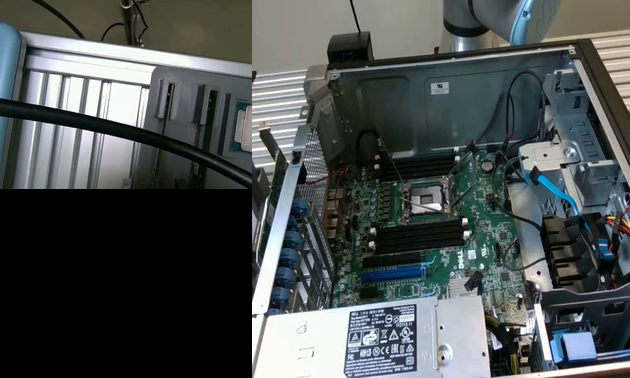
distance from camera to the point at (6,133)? The depth of the point at (6,133) is 17.9 cm.
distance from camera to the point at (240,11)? The depth of the point at (240,11) is 108.5 cm.
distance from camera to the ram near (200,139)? The depth of the ram near (200,139) is 18.5 cm.
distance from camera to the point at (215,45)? The depth of the point at (215,45) is 107.0 cm.
